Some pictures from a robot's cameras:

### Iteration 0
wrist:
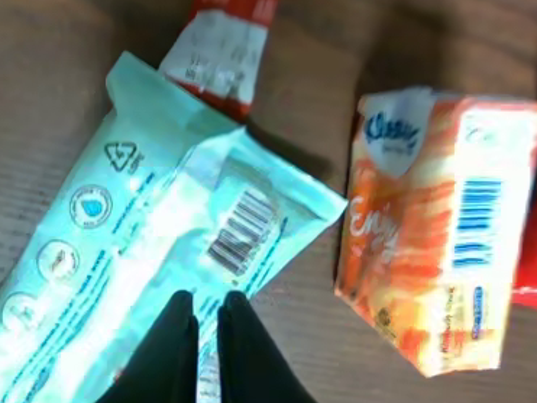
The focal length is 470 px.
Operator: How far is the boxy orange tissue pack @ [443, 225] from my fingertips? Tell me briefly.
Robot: Around 70 millimeters to the boxy orange tissue pack @ [443, 225].

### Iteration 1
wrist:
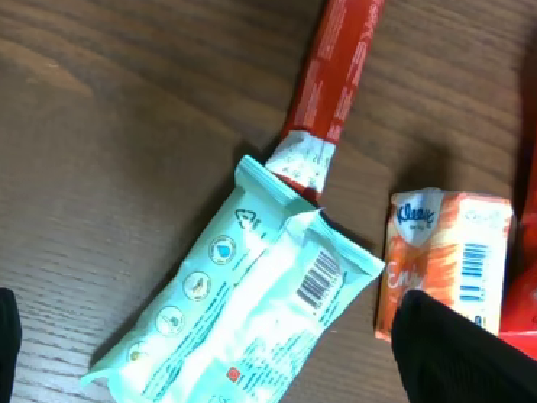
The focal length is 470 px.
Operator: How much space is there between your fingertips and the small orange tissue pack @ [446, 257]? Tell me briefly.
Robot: About 143 millimeters.
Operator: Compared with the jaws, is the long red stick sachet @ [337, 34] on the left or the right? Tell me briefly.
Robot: I'm going with right.
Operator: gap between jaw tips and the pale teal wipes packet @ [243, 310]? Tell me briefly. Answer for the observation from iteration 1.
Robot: Approximately 122 millimeters.
